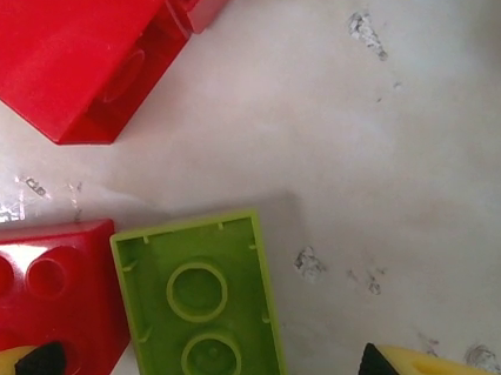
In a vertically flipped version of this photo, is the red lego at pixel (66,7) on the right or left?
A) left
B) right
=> A
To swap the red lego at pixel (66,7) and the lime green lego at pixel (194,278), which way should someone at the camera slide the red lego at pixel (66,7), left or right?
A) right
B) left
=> A
